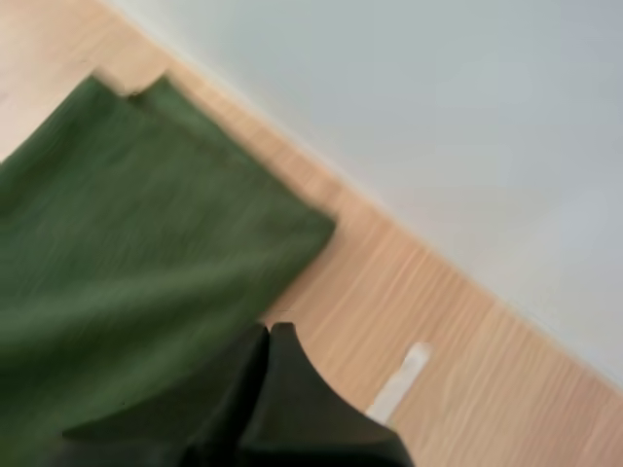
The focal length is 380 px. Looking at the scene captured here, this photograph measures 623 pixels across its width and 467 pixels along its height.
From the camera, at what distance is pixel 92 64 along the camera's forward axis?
296mm

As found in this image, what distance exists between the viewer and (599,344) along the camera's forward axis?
0.23m

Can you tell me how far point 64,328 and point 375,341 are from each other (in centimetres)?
18.5

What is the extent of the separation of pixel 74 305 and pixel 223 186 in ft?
0.39

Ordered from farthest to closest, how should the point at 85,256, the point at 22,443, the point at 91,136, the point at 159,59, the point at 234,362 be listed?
the point at 159,59, the point at 91,136, the point at 85,256, the point at 22,443, the point at 234,362

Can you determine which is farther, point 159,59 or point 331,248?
point 159,59

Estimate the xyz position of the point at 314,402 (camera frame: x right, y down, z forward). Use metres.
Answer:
(0.000, 0.030, 0.068)

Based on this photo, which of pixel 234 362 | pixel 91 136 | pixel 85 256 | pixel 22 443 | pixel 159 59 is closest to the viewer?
pixel 234 362

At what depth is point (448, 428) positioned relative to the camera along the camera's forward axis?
21.6 cm

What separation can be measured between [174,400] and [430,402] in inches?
7.64

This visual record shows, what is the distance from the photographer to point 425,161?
232 mm

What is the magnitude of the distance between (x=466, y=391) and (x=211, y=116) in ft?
0.84

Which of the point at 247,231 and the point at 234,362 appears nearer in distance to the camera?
the point at 234,362

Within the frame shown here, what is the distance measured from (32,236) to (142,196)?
72mm

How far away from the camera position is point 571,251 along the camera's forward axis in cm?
21.5

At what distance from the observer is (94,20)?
1.025 feet

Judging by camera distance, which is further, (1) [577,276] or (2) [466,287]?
(2) [466,287]

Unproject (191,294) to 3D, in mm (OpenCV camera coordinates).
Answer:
(-77, 36, 232)

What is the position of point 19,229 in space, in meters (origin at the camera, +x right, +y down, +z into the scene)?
(-0.191, -0.005, 0.241)

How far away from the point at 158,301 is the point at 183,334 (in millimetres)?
26

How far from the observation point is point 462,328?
23.8 cm

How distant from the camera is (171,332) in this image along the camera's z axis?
0.22m

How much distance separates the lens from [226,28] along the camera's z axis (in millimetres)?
268
